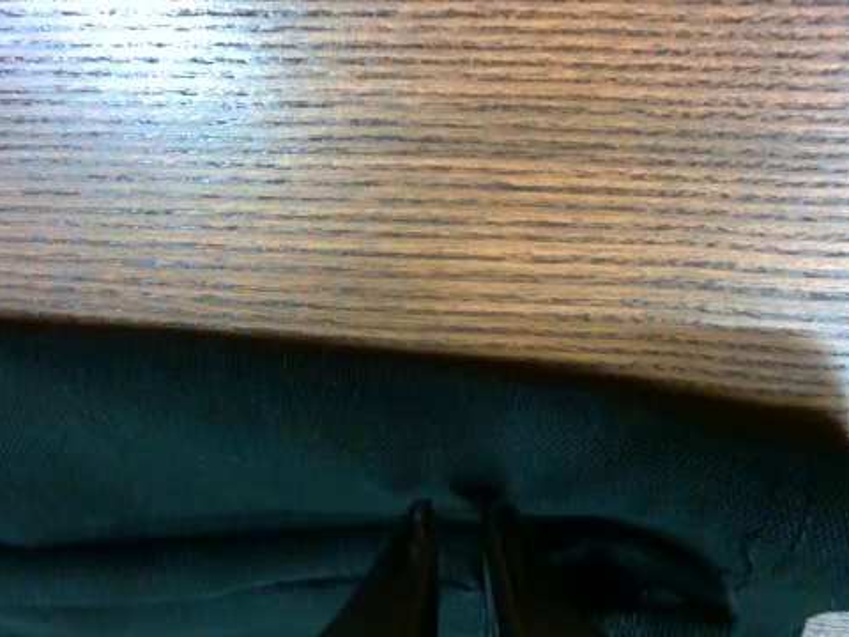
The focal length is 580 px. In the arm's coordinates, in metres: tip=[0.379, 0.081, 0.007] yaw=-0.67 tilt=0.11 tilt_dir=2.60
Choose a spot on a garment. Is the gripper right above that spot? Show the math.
Garment: pixel (168, 475)
Spot straight below the gripper: (475, 498)
Gap right in the picture ≈ -0.059 m
Gap up in the picture ≈ -0.002 m
Picture right, in the arm's axes = (cos(yaw), sin(yaw)) = (cos(-0.67), sin(-0.67)) = (0.784, -0.621)
Picture up, in the arm's axes = (-sin(yaw), cos(yaw)) = (0.621, 0.784)
Move = gap right · picture right + gap up · picture up = -0.059 · (0.784, -0.621) + (-0.002) · (0.621, 0.784) = (-0.047, 0.035) m
Target = tip + move = (0.379, 0.081) + (-0.047, 0.035) = (0.332, 0.116) m
Length of the move = √((-0.047)² + 0.035²) = 0.059 m
Lined up (within 0.02 m)? 0.059 ≥ 0.02, so no
